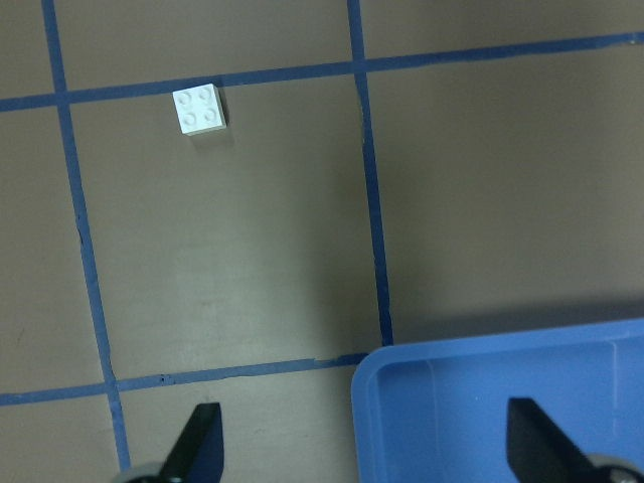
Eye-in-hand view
What's the distance from my viewpoint to point (341, 58)?
(A) 108 millimetres
(B) 201 millimetres
(C) 701 millimetres
(D) 375 millimetres
D
What's the distance from my viewpoint to point (617, 395)?
(A) 410 millimetres
(B) 883 millimetres
A
What's the distance from my viewpoint to point (58, 153)?
(A) 378 millimetres
(B) 124 millimetres
(C) 217 millimetres
A
What's the distance from my viewpoint to point (345, 182)?
(A) 386 millimetres
(B) 227 millimetres
(C) 658 millimetres
(D) 133 millimetres
A
